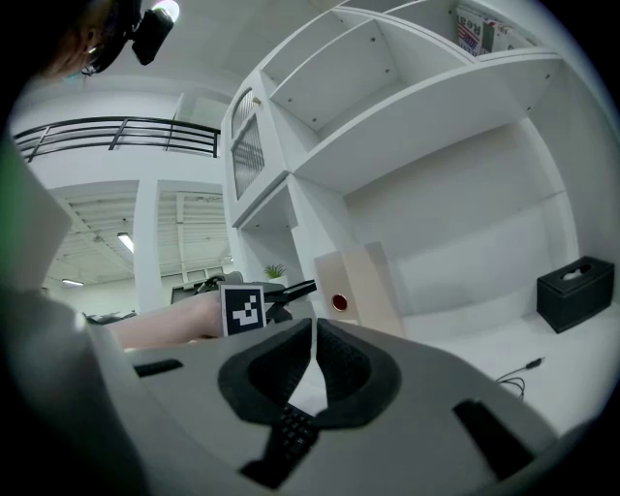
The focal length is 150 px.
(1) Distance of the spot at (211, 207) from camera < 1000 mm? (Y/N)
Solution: N
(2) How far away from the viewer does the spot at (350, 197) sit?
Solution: 506 mm
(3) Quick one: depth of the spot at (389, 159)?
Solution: 301 mm
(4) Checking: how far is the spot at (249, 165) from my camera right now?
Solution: 384 mm
